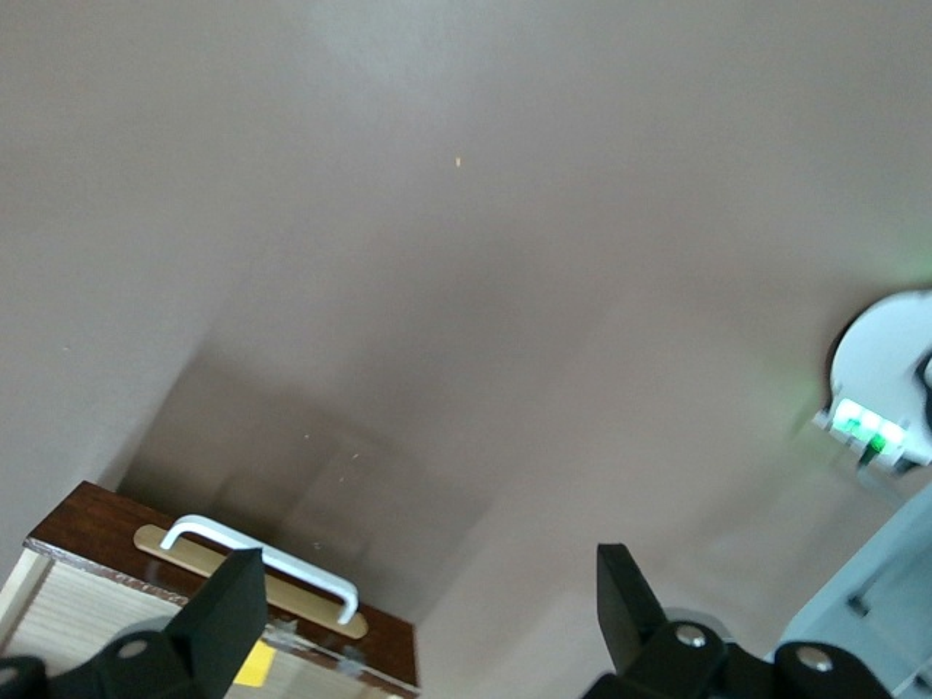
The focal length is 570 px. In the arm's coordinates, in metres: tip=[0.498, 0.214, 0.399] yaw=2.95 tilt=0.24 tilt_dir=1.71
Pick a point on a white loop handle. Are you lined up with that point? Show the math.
White loop handle: pixel (198, 524)
Going straight down, the gripper lands at: (420, 275)
Gap right in the picture ≈ -0.181 m
Gap up in the picture ≈ -0.161 m
Picture right, in the arm's axes = (cos(yaw), sin(yaw)) = (cos(2.95), sin(2.95)) = (-0.982, 0.190)
Picture up, in the arm's axes = (-sin(yaw), cos(yaw)) = (-0.190, -0.982)
Move = gap right * picture right + gap up * picture up = -0.181 * (-0.982, 0.190) + (-0.161) * (-0.190, -0.982) = (0.208, 0.124) m
Goal = tip + move = (0.498, 0.214) + (0.208, 0.124) = (0.706, 0.338) m
Distance to move = sqrt(0.208^2 + 0.124^2) = 0.242 m
Lined up (within 0.02 m)? 0.242 >= 0.02, so no
